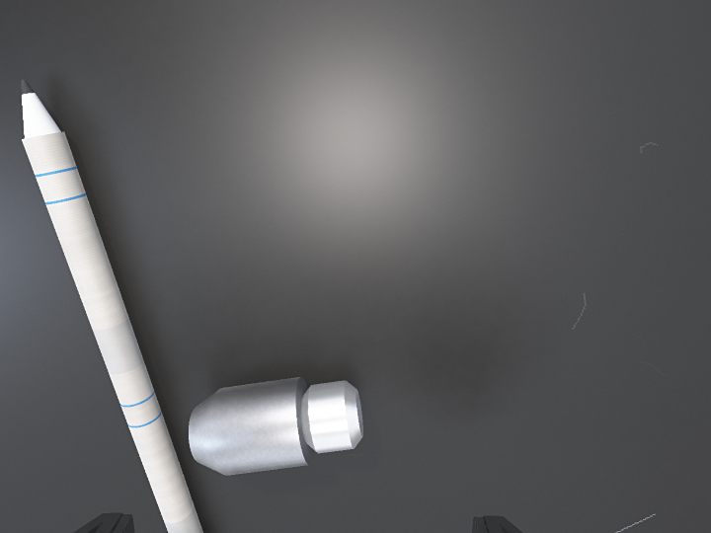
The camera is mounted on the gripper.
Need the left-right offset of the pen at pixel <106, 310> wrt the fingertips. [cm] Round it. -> 5 cm to the left.
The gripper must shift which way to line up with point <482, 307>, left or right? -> Right.
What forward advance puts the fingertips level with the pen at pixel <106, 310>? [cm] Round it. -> 2 cm.
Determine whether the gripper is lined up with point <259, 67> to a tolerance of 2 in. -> No.
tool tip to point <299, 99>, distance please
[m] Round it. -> 0.10 m.
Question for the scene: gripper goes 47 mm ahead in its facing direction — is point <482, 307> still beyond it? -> No.
